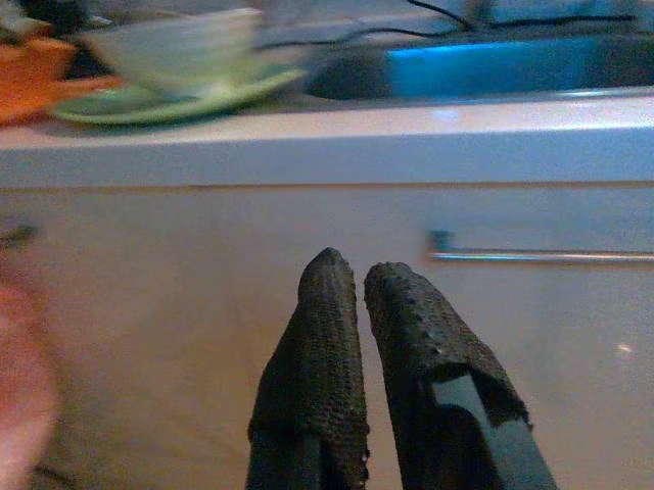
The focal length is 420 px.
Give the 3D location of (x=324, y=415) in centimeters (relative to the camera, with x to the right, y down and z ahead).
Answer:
(-0.1, 2.4, 5.7)

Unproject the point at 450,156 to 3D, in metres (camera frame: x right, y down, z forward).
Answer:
(0.079, -0.057, 0.269)

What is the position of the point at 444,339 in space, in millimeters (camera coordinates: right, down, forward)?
(18, 15, 66)

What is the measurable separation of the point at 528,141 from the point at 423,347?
233 mm

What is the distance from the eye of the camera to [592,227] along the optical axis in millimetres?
278

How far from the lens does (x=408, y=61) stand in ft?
2.089

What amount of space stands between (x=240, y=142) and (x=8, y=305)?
324 millimetres

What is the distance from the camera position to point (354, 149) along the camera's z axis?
28.1cm

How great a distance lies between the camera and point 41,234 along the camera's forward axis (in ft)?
1.307

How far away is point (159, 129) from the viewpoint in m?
0.335

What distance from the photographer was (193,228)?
1.161ft

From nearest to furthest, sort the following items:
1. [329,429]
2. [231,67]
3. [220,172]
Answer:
[329,429] → [220,172] → [231,67]

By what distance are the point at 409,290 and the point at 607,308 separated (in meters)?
0.317

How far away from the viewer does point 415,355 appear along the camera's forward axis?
0.064 metres

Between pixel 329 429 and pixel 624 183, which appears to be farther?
pixel 624 183

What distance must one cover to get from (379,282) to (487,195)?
0.215 m

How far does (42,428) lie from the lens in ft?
1.452

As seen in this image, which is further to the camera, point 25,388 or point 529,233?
point 25,388

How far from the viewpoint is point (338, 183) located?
0.294 m

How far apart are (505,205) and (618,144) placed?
0.237ft

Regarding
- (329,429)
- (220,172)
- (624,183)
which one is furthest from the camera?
(220,172)

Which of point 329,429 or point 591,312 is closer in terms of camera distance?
point 329,429

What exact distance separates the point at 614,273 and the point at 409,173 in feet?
0.556
